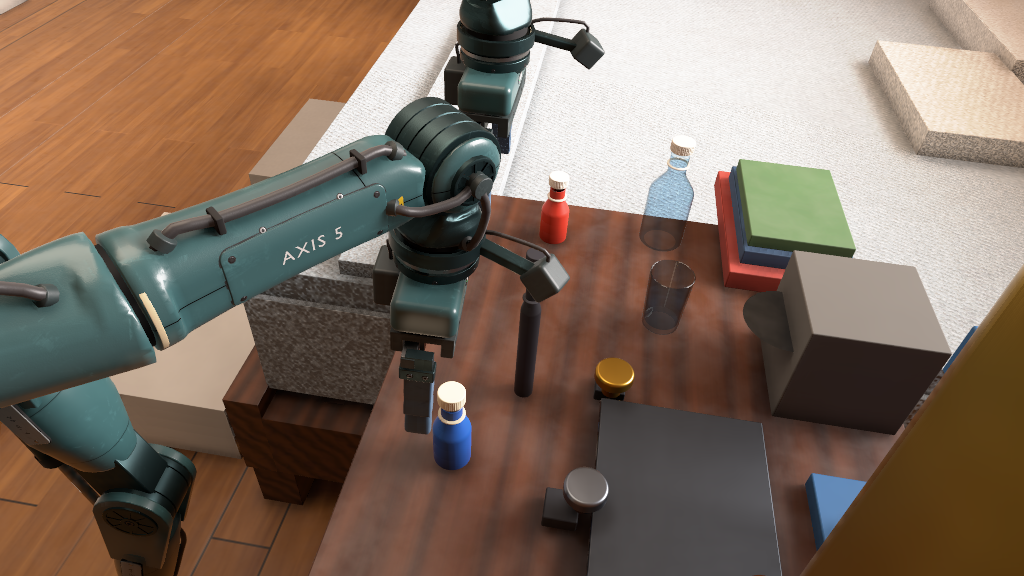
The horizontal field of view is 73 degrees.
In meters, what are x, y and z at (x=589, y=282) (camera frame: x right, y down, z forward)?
(0.108, -0.008, 0.968)

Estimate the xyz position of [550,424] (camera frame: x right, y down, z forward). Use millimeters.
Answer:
(44, 154, 785)

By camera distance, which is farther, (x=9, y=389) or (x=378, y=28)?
(x=378, y=28)

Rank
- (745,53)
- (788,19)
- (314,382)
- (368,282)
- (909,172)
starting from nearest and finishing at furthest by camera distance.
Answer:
1. (368,282)
2. (314,382)
3. (909,172)
4. (745,53)
5. (788,19)

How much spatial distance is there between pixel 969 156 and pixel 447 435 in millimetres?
1379

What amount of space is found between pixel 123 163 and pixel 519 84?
2283mm

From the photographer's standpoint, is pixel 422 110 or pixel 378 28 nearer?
pixel 422 110

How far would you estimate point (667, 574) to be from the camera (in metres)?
0.638

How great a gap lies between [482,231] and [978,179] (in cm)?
140.5

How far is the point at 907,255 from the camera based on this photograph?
48.77 inches

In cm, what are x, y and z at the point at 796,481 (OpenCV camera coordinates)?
(30.6, 20.8, 74.6)

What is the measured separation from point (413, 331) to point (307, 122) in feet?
7.555

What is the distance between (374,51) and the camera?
3232mm

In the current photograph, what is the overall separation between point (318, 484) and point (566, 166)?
0.889 meters

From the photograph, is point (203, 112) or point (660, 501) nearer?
point (660, 501)

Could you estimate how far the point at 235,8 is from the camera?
352.2 cm

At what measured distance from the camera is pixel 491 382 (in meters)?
0.826

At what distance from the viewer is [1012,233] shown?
1305mm

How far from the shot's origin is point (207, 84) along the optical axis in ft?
9.556

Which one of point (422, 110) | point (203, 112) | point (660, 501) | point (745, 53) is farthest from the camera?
point (203, 112)

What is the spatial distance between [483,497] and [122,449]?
511mm

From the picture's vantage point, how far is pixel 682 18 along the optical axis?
79.46 inches

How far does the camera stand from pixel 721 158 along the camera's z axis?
1.452m
